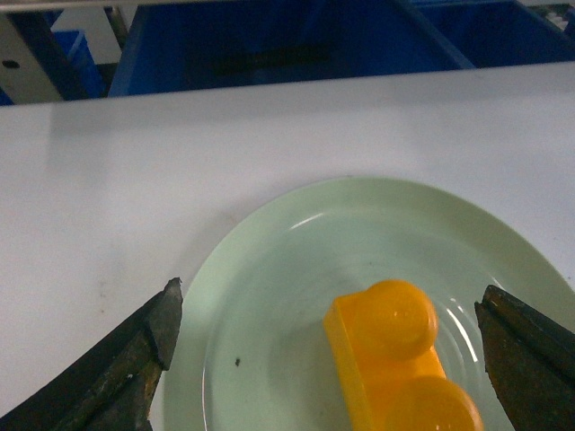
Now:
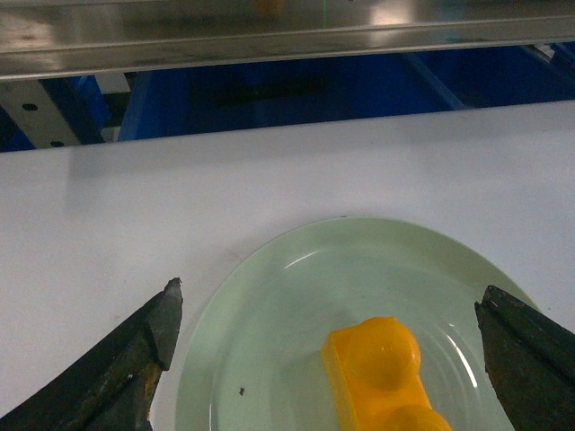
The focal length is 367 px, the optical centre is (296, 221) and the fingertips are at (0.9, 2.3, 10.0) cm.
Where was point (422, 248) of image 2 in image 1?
[432, 211]
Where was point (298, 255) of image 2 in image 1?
[299, 218]
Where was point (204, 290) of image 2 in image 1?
[197, 254]
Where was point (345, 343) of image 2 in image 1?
[352, 310]
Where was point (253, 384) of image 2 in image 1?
[250, 355]
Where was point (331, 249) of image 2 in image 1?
[335, 212]
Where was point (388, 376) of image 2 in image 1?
[400, 345]
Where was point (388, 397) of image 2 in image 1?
[399, 367]
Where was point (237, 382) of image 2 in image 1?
[233, 353]
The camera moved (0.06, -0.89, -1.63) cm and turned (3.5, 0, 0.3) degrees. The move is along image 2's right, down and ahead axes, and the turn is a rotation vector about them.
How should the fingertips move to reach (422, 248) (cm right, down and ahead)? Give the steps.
In image 1: (432, 211)
Lens distortion: small
Corrected for the turn = (432, 211) rotated by (-3.5, 0, -0.3) degrees = (432, 233)
Disparity in y = 233 - 248 = -15 px
Pixels from centre = 233 - 221 = 12 px
Depth = (focal length * move down - pixels from centre * move ahead) / disparity = (367 * (-0.89) - 12 * (-1.63)) / (-15) = (-326.63 - (-19.56)) / (-15) = -307.07 / (-15) = 20.5 cm
Right of the camera = (x - centre x) * depth / focal length = (422 - 296) * 20.5 / 367 = 7.0 cm
Down from the camera = (y - centre y) * depth / focal length = (248 - 221) * 20.5 / 367 = 1.5 cm
From the fingertips = (right, down, depth) - fingertips = (7.0, 1.5, 20.5) - (0.9, 2.3, 10.0) = (6.1, -0.8, 10.5) cm
Between the fingers? no
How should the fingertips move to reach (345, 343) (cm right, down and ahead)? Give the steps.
In image 1: (352, 310)
Lens distortion: small
Corrected for the turn = (352, 310) rotated by (-3.5, 0, -0.3) degrees = (353, 334)
Disparity in y = 334 - 343 = -9 px, too small to triangulate
Depth by eye: about 14.1 cm
Right of the camera = (x - centre x) * depth / focal length = (345 - 296) * 14.1 / 367 = 1.9 cm
Down from the camera = (y - centre y) * depth / focal length = (343 - 221) * 14.1 / 367 = 4.7 cm
From the fingertips = (right, down, depth) - fingertips = (1.9, 4.7, 14.1) - (0.9, 2.3, 10.0) = (1.0, 2.4, 4.1) cm
Between the fingers? no
